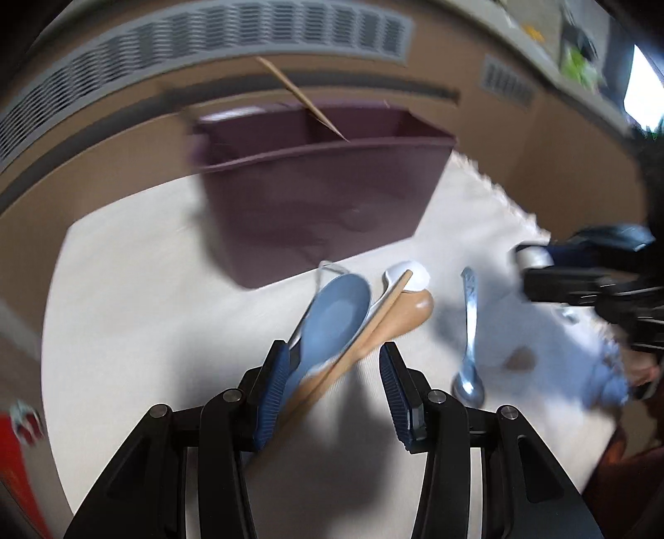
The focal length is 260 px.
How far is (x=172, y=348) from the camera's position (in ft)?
0.455

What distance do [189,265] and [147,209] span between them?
114 millimetres

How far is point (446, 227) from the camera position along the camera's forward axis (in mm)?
238

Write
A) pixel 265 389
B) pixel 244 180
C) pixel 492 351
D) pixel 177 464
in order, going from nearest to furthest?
pixel 177 464, pixel 265 389, pixel 244 180, pixel 492 351

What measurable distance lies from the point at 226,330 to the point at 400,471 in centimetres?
13.7

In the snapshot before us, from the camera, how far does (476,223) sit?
249mm

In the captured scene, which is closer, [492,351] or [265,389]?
[265,389]

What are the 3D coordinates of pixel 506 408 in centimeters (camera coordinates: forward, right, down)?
(6.4, 6.0, 4.4)

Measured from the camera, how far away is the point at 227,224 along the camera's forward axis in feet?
0.396

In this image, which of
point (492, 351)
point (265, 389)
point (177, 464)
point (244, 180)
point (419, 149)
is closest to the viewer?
point (177, 464)

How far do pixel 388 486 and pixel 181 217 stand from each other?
272 millimetres

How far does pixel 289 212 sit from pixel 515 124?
2.144 feet

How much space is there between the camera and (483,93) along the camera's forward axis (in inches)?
12.88

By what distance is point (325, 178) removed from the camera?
0.126 metres

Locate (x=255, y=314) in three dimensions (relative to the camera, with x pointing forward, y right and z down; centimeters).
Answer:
(16.2, -5.1, 2.2)

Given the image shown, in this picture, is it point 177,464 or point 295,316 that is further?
point 295,316

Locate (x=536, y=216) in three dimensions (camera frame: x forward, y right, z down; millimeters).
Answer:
(617, 662, -209)

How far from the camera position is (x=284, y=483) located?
10.2 cm

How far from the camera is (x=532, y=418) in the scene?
0.411 ft

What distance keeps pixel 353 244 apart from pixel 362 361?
0.084 meters

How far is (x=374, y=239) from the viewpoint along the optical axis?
19.3 cm

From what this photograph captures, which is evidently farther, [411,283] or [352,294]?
[411,283]

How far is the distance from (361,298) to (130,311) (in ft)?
0.560
